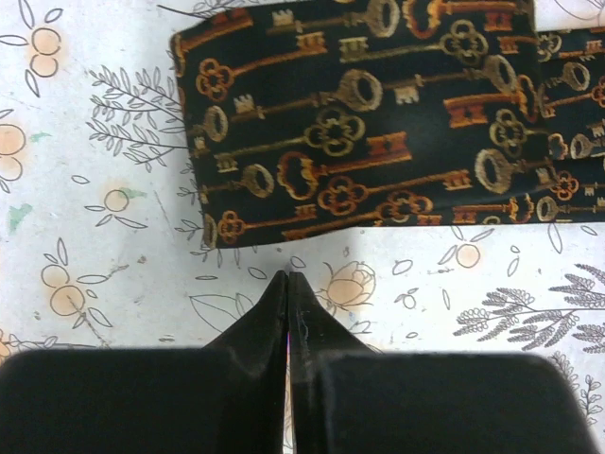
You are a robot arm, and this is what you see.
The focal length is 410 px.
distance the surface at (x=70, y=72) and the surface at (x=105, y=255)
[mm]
65 millimetres
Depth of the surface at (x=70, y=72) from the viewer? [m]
0.139 metres
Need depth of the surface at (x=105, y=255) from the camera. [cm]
14.7 centimetres
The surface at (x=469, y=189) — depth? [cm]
9.0 centimetres
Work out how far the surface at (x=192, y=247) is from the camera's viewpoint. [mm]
149 millimetres
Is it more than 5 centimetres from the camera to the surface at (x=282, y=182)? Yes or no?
Yes
